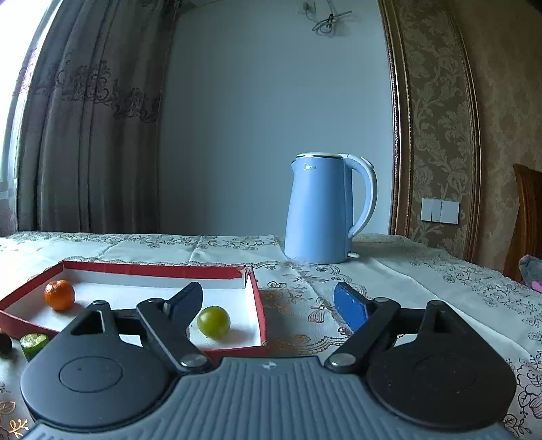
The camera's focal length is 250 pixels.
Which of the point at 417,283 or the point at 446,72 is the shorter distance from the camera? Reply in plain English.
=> Measured from the camera, the closer of the point at 417,283 and the point at 446,72 is the point at 417,283.
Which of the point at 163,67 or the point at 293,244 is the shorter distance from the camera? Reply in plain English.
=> Measured from the camera, the closer of the point at 163,67 and the point at 293,244 is the point at 293,244.
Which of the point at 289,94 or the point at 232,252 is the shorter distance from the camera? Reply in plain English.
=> Measured from the camera, the closer of the point at 289,94 and the point at 232,252 is the point at 232,252.
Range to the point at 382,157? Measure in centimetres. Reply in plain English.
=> The point at 382,157 appears at a camera distance of 96.0 centimeters.
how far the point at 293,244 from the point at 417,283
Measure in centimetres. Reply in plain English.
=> Between the point at 293,244 and the point at 417,283, the distance is 26.7 centimeters.
